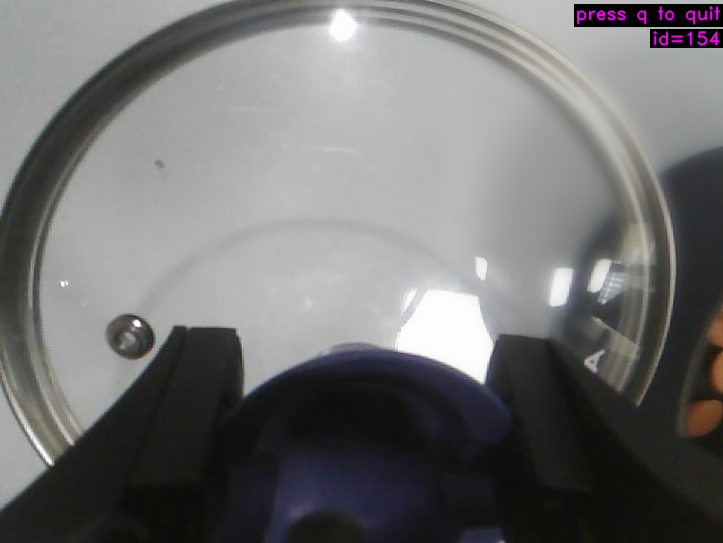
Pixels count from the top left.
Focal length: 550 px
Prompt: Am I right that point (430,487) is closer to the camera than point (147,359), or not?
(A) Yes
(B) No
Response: A

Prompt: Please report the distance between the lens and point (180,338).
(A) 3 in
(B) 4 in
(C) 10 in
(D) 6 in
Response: B

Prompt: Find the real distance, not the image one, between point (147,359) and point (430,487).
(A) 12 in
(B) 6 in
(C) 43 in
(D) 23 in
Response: B

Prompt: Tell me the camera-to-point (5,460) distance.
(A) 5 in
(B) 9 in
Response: B

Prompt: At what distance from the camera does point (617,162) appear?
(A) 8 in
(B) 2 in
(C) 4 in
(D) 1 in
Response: A

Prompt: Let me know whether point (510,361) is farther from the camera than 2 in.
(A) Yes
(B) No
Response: A

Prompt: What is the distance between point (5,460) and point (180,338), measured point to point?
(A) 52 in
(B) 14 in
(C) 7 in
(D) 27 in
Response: C

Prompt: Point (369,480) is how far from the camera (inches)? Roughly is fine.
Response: 4 in

